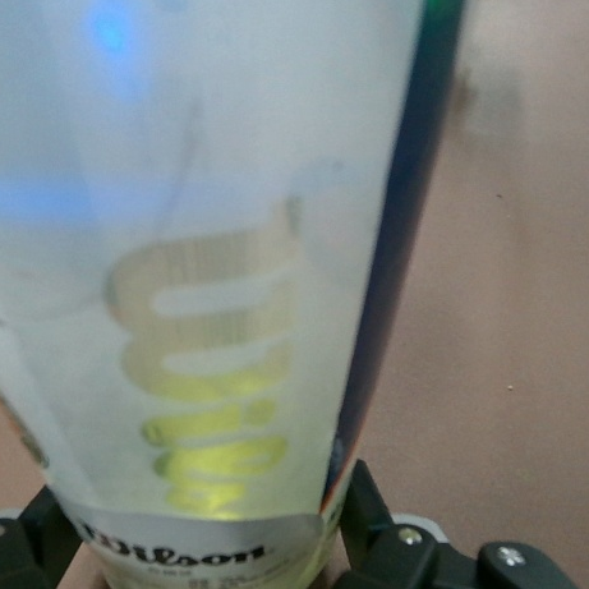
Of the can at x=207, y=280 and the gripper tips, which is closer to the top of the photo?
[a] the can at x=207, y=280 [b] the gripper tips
a
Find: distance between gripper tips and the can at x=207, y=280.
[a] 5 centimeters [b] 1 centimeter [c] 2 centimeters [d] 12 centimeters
d
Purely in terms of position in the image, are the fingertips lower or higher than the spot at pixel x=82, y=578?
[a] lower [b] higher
b
